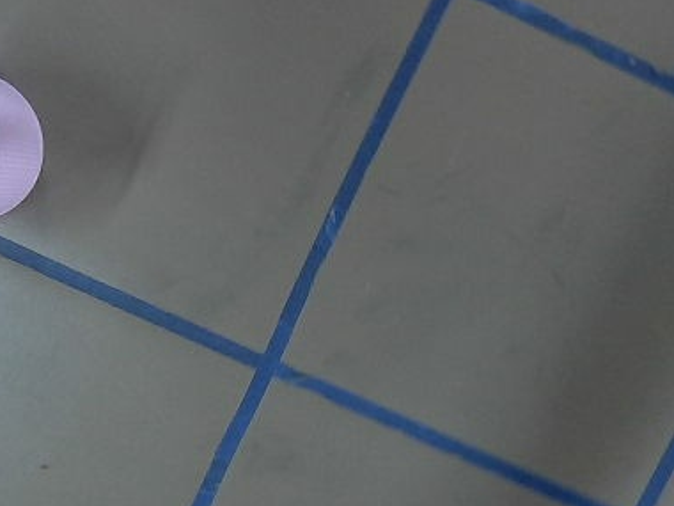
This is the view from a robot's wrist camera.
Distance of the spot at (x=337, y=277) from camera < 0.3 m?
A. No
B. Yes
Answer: A. No
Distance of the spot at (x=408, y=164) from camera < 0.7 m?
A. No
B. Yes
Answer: B. Yes
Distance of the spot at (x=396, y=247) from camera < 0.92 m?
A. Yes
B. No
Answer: A. Yes
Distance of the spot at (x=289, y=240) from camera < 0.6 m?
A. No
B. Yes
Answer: B. Yes
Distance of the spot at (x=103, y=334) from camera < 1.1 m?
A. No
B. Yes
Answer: B. Yes
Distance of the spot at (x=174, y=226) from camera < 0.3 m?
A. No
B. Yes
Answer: A. No
